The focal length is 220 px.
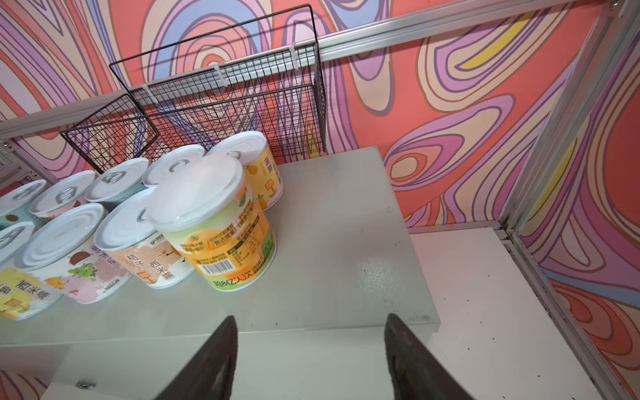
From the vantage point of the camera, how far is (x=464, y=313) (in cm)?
45.0

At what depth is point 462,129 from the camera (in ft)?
1.50

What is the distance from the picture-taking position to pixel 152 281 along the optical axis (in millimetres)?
215

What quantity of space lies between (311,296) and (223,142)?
0.20 m

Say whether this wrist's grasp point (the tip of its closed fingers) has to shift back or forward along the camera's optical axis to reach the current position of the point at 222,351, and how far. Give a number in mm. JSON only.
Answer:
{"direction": "back", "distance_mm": 17}

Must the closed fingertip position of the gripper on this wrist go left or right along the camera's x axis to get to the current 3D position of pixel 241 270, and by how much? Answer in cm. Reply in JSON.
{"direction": "left", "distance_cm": 5.3}

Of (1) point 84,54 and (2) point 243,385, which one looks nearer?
(2) point 243,385

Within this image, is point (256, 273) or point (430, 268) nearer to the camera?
point (256, 273)

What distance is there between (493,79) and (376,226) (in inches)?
15.37

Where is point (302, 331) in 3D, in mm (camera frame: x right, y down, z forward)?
(-3, 91, 164)

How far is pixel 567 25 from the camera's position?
33.8 centimetres

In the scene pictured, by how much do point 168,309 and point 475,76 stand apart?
21.66 inches

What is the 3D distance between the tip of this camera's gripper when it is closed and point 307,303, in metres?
0.09

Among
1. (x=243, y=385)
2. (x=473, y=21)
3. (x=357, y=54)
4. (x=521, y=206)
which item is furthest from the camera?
(x=521, y=206)

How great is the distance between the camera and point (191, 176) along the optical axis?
172 millimetres

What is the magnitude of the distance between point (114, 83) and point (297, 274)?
0.55 metres

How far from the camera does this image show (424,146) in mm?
489

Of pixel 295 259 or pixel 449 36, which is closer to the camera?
pixel 295 259

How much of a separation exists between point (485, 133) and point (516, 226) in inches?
10.69

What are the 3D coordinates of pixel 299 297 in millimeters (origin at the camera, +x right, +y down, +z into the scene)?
(-6, 75, 181)

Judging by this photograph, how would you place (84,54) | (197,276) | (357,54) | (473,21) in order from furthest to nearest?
(84,54), (357,54), (473,21), (197,276)

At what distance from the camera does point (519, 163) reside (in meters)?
0.49

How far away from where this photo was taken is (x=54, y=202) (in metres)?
0.27

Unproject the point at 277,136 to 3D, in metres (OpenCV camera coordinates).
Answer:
(-0.068, -0.132, 0.511)

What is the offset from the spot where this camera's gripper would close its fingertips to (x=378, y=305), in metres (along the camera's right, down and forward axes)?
(0.053, 0.022, 0.068)

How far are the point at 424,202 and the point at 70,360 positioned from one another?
676 millimetres

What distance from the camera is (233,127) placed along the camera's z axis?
1.655 feet
